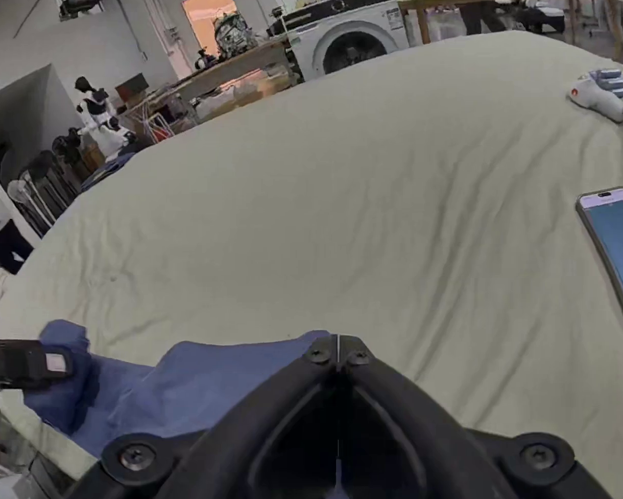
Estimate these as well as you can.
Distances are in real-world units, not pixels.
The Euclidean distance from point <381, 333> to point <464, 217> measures 6 inches.
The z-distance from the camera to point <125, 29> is 162 inches.
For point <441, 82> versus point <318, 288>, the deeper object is point <441, 82>.
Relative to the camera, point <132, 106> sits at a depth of 163 inches.
